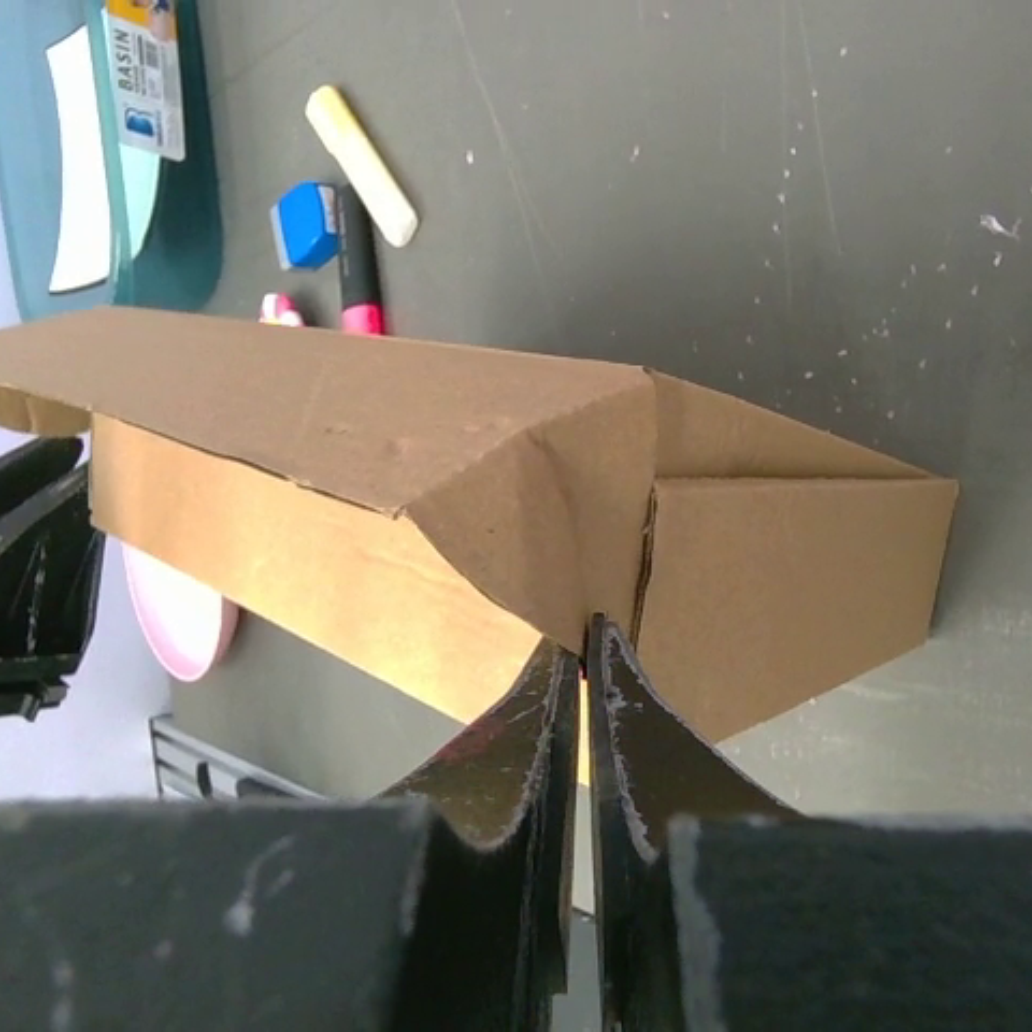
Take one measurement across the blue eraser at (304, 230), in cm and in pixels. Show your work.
Real span ≈ 4.9 cm
Edge pixels: (301, 184), (308, 267)
Apparent span = √((308 - 301)² + (267 - 184)²) = 83 px
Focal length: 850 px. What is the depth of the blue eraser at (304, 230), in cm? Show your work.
Depth = focal length · real span / apparent span = 850 · 4.9 / 83 = 50.2 cm
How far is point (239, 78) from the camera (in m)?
0.58
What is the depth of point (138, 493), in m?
0.27
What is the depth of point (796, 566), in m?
0.20
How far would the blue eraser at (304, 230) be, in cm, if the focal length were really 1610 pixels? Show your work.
Depth = focal length · real span / apparent span = 1610 · 4.9 / 83 = 95.0 cm
